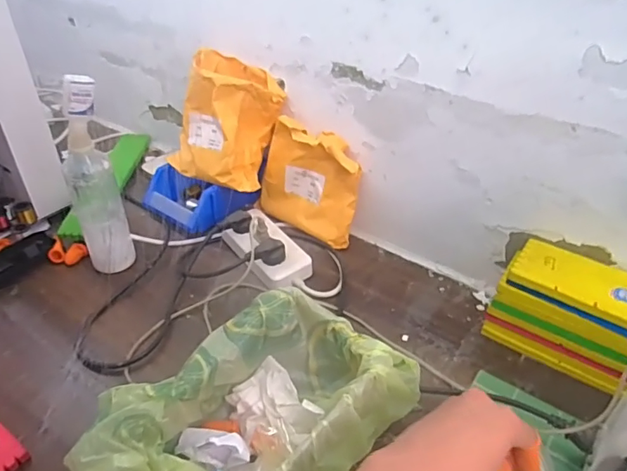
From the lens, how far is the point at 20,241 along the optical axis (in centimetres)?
73.1

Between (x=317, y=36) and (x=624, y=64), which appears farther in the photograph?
(x=317, y=36)

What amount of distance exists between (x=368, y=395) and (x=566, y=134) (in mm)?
351

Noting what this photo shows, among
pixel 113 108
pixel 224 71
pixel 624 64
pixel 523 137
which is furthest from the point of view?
pixel 113 108

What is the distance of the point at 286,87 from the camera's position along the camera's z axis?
72.7cm

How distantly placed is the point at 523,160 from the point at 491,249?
135 millimetres

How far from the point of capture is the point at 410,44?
0.586 m

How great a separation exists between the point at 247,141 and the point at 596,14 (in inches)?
18.37

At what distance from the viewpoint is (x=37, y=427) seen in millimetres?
519

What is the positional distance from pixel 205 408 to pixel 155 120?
657mm

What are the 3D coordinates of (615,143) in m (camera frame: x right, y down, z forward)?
(0.316, -0.096, 0.514)

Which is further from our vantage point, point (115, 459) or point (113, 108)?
point (113, 108)

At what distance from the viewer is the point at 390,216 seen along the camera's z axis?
73.5cm

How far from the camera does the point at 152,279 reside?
2.280ft

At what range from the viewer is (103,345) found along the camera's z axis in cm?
59.7

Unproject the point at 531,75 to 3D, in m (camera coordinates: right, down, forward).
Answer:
(0.234, -0.172, 0.525)

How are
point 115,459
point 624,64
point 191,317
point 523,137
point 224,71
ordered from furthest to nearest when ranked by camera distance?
point 224,71
point 191,317
point 523,137
point 624,64
point 115,459

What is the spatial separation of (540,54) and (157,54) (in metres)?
0.637

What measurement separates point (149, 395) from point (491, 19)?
1.672 feet

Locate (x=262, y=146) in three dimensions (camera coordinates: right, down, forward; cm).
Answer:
(-8.2, -14.3, 76.9)

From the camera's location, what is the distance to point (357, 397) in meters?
0.447

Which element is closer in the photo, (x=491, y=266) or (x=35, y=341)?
(x=35, y=341)

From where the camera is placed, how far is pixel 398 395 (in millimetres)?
491
